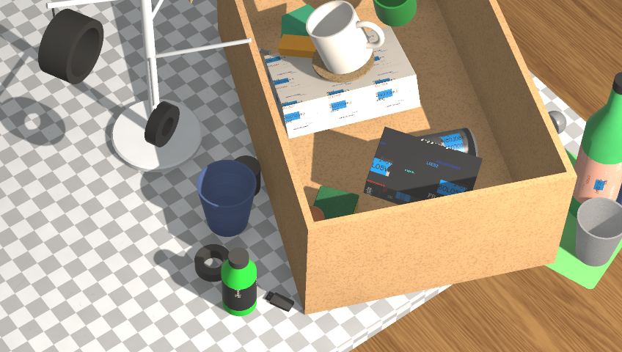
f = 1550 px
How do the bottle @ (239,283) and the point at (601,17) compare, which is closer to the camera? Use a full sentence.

Between the bottle @ (239,283) and the point at (601,17), the one that comes first in depth is the bottle @ (239,283).

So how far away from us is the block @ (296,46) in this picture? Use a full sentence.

The estimated depth of the block @ (296,46) from the camera is 249 centimetres.

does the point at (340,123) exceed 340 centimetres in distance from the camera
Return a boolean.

False

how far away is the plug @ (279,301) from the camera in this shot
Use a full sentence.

The distance between the lens and the plug @ (279,301) is 234 centimetres.

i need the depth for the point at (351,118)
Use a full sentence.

In this image, the depth of the point at (351,118) is roughly 242 centimetres.

